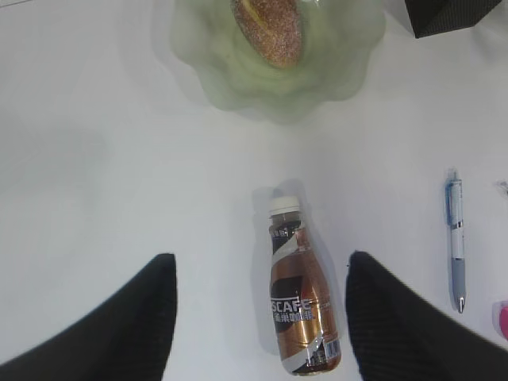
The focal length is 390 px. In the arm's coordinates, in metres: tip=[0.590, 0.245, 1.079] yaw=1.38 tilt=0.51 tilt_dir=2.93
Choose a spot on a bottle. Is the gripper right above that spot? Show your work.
Bottle: pixel (304, 317)
Going straight down, the gripper lands at: (254, 247)
Error right in the image ≈ 0.046 m
Error up in the image ≈ -0.059 m
Image right, in the arm's axes = (cos(yaw), sin(yaw)) = (cos(1.38), sin(1.38)) = (0.190, 0.982)
Image up, in the arm's axes = (-sin(yaw), cos(yaw)) = (-0.982, 0.190)
Move = error right × image right + error up × image up = 0.046 × (0.190, 0.982) + (-0.059) × (-0.982, 0.190) = (0.067, 0.034) m
Target = tip + move = (0.590, 0.245) + (0.067, 0.034) = (0.657, 0.279) m
Distance to move = √(0.067² + 0.034²) = 0.075 m
Lined up (within 0.02 m)? 0.075 ≥ 0.02, so no
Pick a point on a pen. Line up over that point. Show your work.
Pen: pixel (454, 190)
Going straight down, the gripper lands at: (254, 247)
Error right in the image ≈ 0.214 m
Error up in the image ≈ 0.064 m
Image right, in the arm's axes = (cos(yaw), sin(yaw)) = (cos(1.38), sin(1.38)) = (0.190, 0.982)
Image up, in the arm's axes = (-sin(yaw), cos(yaw)) = (-0.982, 0.190)
Move = error right × image right + error up × image up = 0.214 × (0.190, 0.982) + 0.064 × (-0.982, 0.190) = (-0.022, 0.222) m
Target = tip + move = (0.590, 0.245) + (-0.022, 0.222) = (0.568, 0.467) m
Distance to move = √((-0.022)² + 0.222²) = 0.223 m
Lined up to begin with (within 0.02 m)? 0.223 ≥ 0.02, so no
